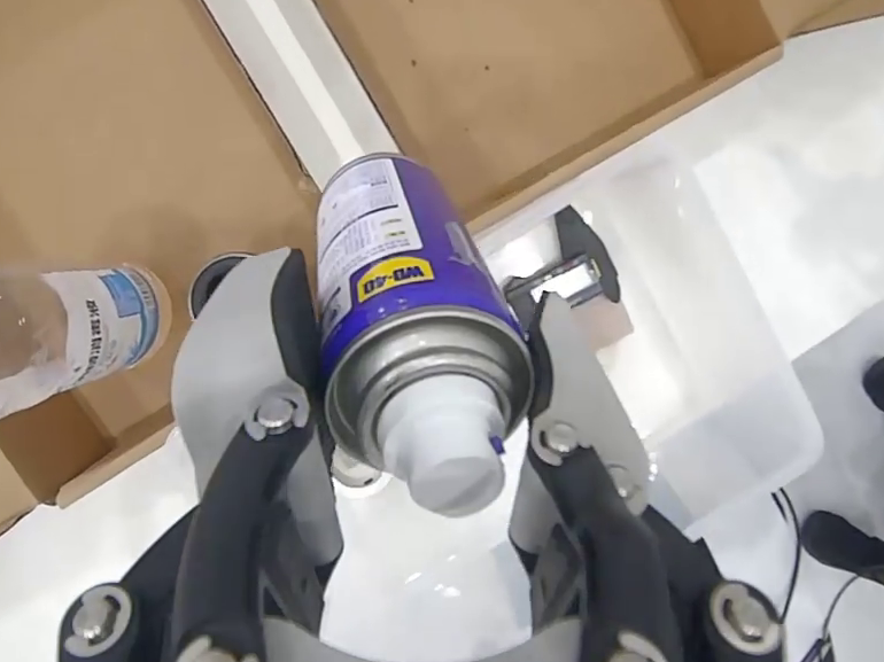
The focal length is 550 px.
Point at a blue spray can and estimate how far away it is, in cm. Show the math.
Location: (410, 318)
Opposite edges: (321, 341), (520, 328)
Size in the image = √((520 − 321)² + (341 − 328)²) = 199 px
Real size ≈ 4.1 cm
Depth = focal length × real size ÷ size in the image = 550 × 4.1 ÷ 199 = 11.3 cm
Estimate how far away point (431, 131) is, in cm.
35.0
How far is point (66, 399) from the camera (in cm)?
33.7
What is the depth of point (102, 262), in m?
0.339
